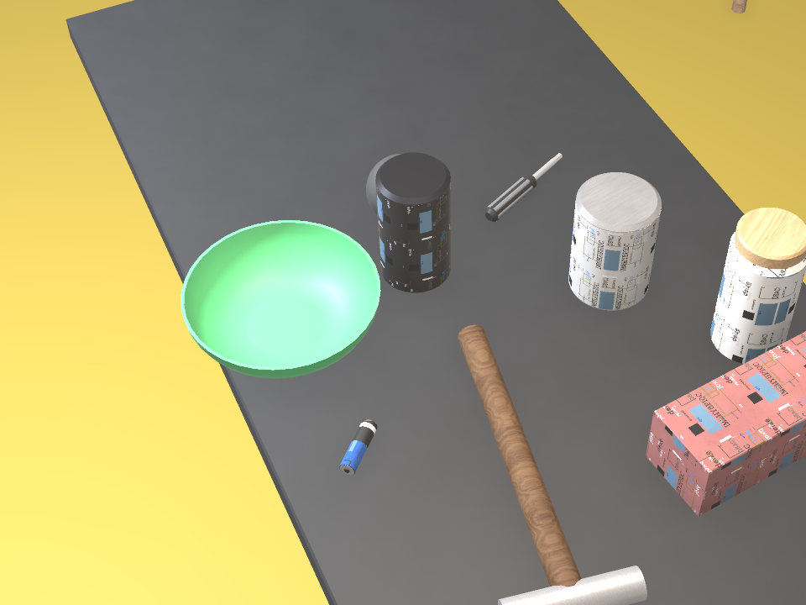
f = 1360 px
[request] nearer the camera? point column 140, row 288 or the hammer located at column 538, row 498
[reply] the hammer located at column 538, row 498
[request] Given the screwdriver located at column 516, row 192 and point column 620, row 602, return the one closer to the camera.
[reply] point column 620, row 602
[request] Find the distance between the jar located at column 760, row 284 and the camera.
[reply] about 43.7 inches
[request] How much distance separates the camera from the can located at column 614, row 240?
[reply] about 45.9 inches
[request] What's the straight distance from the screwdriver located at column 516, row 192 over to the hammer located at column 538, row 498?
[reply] about 14.1 inches
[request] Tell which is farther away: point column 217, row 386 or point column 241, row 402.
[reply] point column 217, row 386
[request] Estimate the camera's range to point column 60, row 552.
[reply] about 79.2 inches
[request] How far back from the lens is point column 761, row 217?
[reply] about 44.0 inches
